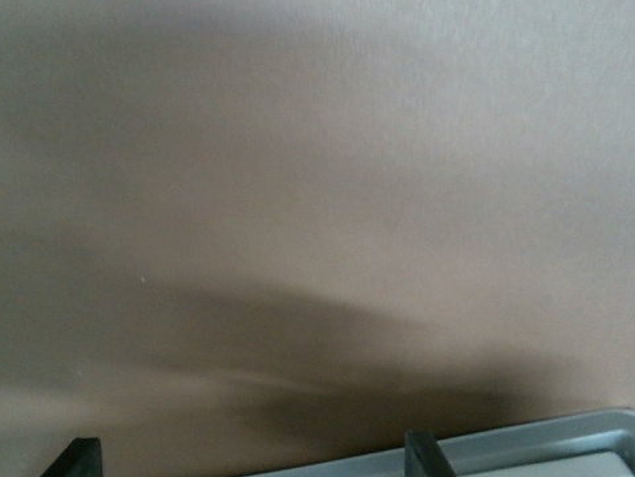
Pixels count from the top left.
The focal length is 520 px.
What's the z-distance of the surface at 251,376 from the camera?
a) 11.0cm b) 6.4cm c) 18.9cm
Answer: c) 18.9cm
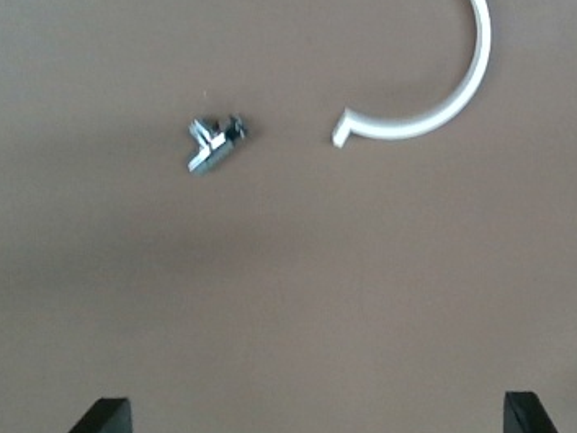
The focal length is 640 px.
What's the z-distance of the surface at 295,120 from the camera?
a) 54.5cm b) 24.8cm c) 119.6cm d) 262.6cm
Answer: a) 54.5cm
